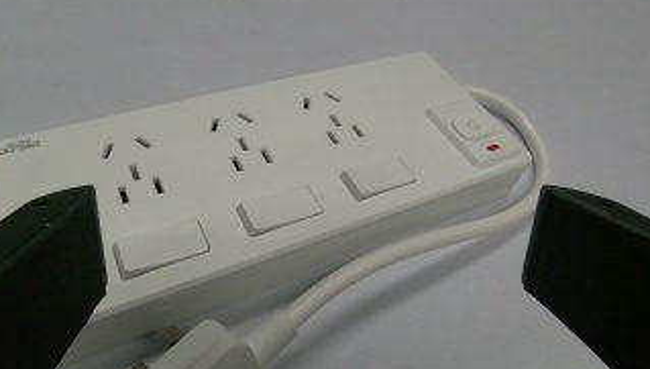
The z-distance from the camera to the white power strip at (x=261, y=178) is 17.0 centimetres.
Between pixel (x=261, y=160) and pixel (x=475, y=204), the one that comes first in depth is pixel (x=261, y=160).
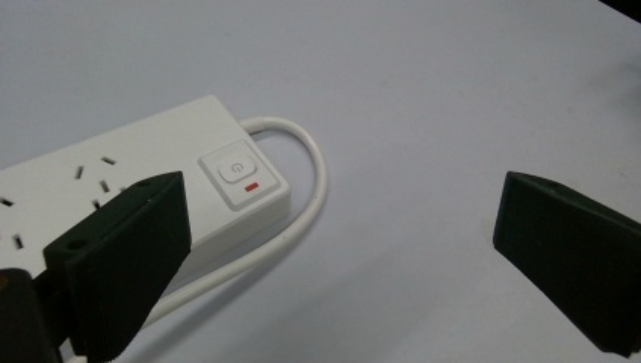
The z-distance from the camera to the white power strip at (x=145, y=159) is 16.9 centimetres.
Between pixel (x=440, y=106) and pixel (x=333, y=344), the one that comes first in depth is pixel (x=333, y=344).
